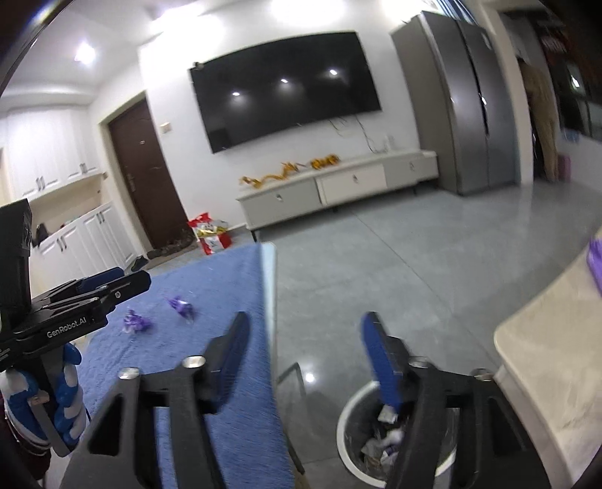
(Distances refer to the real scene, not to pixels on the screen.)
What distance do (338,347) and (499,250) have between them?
1019 millimetres

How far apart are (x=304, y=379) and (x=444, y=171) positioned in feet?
6.587

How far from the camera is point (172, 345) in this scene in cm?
34.8

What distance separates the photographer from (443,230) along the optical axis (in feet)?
4.200

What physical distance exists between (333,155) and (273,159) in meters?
0.513

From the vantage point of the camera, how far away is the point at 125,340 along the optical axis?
387 mm

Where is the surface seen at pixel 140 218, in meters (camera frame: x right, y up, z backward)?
(-2.195, 0.506, -2.493)

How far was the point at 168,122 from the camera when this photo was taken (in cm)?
157.0

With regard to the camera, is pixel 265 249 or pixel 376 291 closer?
pixel 265 249

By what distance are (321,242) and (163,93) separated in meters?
1.981

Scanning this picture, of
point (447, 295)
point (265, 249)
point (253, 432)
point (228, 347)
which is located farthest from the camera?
point (447, 295)

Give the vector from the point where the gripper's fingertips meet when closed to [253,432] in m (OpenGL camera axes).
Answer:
(-0.057, -0.149, -0.061)

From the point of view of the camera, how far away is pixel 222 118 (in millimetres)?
1590

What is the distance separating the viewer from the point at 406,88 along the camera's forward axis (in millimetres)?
1665

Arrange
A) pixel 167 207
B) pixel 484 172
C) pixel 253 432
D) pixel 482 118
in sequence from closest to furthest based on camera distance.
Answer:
1. pixel 253 432
2. pixel 482 118
3. pixel 484 172
4. pixel 167 207

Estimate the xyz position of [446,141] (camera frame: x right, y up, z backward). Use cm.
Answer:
(119.4, 98.3, -154.2)

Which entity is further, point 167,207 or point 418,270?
point 167,207

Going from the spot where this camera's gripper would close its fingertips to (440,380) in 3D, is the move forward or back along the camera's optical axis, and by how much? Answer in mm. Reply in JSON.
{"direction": "back", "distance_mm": 70}

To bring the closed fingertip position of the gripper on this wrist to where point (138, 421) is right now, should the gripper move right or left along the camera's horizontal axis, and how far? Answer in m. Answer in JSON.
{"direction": "left", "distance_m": 0.053}

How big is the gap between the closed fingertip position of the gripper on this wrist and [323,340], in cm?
77.2

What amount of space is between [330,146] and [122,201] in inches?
100.22

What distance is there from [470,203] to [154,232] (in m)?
3.522

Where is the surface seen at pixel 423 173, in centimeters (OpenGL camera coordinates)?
(106.2, 74.8, -181.3)

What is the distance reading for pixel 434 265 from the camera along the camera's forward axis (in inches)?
40.66

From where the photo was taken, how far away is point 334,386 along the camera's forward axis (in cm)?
66.0

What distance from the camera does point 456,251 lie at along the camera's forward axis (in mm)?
1060

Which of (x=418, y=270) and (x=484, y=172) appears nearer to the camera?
(x=418, y=270)
